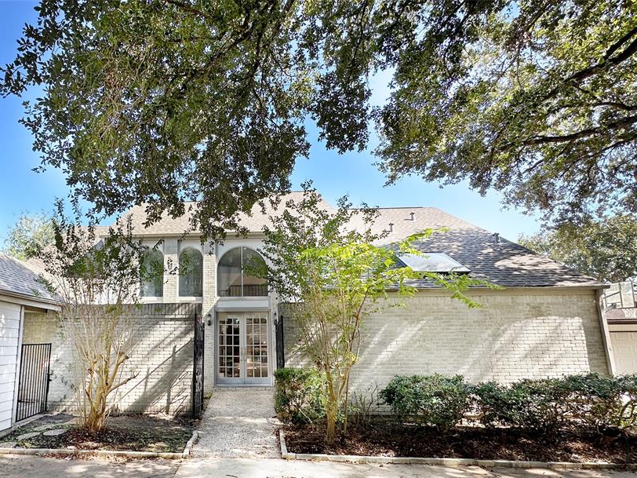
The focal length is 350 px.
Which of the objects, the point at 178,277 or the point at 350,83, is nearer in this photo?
the point at 350,83

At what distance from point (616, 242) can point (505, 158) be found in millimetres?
15221

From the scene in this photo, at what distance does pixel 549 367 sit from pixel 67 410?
453 inches

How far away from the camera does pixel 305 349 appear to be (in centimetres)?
713

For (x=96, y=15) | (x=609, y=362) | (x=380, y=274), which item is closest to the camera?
(x=96, y=15)

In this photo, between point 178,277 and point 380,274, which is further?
point 178,277

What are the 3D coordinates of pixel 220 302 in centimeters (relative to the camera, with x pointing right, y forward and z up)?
(-319, 1103, -206)

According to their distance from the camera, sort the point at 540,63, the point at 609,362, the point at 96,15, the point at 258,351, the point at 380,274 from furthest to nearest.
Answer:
the point at 258,351 → the point at 609,362 → the point at 540,63 → the point at 380,274 → the point at 96,15

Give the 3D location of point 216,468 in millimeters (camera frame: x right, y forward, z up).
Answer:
(-1475, 4898, -3308)

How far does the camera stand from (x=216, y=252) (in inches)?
453

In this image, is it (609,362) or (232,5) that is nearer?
(232,5)

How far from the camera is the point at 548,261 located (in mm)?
9873

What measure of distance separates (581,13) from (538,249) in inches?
839

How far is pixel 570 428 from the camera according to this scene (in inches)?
262

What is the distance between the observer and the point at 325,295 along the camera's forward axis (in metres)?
6.25

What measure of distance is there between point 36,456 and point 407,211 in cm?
1239

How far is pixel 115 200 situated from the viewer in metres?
5.38

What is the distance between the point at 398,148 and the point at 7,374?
8.90 meters

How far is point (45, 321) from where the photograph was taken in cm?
843

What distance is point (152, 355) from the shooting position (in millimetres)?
8410

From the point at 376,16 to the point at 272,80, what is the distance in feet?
6.18

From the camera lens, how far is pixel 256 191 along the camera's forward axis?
6.57 meters

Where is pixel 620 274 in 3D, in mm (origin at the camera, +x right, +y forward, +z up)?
(15339, 19108, -1813)
